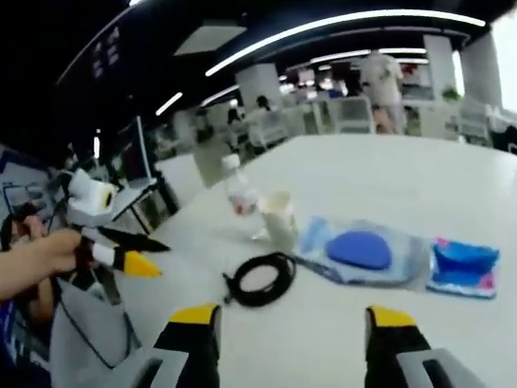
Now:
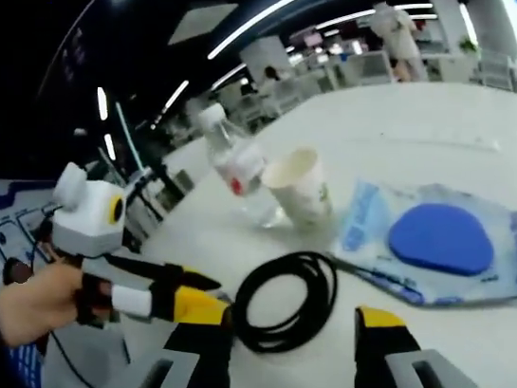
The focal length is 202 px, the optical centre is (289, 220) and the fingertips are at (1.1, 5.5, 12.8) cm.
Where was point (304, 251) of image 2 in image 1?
[276, 252]
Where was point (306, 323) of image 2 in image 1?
[276, 289]
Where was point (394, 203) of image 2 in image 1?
[334, 229]
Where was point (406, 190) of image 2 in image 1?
[345, 222]
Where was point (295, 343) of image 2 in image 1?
[269, 299]
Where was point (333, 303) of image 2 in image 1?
[292, 279]
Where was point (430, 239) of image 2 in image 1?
[350, 249]
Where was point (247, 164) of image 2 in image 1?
[249, 197]
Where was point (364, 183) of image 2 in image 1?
[317, 217]
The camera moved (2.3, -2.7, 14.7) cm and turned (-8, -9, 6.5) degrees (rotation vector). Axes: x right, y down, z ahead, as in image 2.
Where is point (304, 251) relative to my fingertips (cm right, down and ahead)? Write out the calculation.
Same point in image 1: (276, 252)
Lens distortion: small
Corrected for the turn = (276, 252) rotated by (8, 9, -6.5) degrees = (310, 223)
Shift in y = 223 − 251 = -28 px
Pixels from centre = 223 − 220 = 3 px
Depth = (focal length × move down − pixels from centre × move ahead) ÷ shift = (202 × (-2.7) − 3 × 14.7) ÷ (-28) = (-545.4 − 44.1) ÷ (-28) = -589.5 ÷ (-28) = 21.1 cm
Right of the camera ≈ 1.5 cm
Down from the camera ≈ 3.4 cm
Offset = (right, down, depth) − fingertips = (1.5, 3.4, 21.1) − (1.1, 5.5, 12.8) = (0.4, -2.1, 8.3) cm
Would the fingertips close on that exact spot? no
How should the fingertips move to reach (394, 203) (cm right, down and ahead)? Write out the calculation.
Same point in image 1: (334, 229)
Lens distortion: too large to triangulate
Depth ≈ 19.6 cm
Right of the camera ≈ 11.3 cm
Down from the camera ≈ -1.8 cm
Offset = (right, down, depth) − fingertips = (11.3, -1.8, 19.6) − (1.1, 5.5, 12.8) = (10.2, -7.3, 6.8) cm
Would the fingertips close on that exact spot? no
